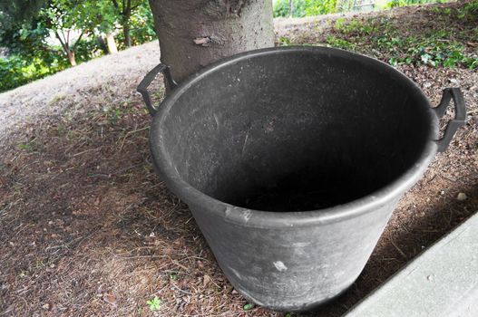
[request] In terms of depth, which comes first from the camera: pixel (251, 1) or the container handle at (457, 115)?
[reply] the container handle at (457, 115)
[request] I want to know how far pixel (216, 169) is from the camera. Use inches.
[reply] approx. 49.4 inches
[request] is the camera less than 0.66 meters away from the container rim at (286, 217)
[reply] no
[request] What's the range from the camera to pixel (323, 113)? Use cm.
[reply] approx. 126.2 centimeters
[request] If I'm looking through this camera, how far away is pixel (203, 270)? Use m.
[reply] approx. 1.264 meters
